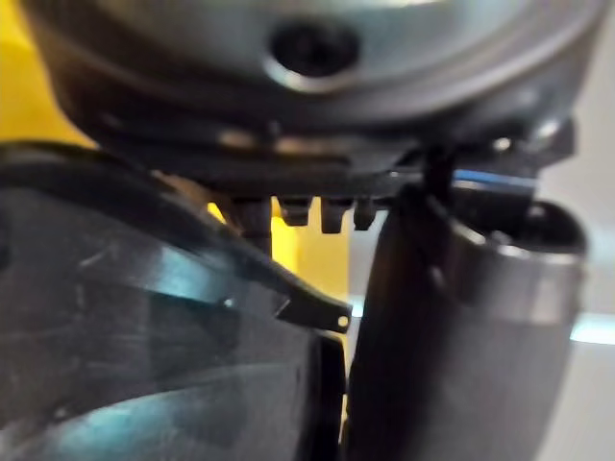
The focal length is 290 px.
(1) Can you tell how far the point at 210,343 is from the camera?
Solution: Approximately 0.086 m
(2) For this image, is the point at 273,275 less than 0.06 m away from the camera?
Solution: No
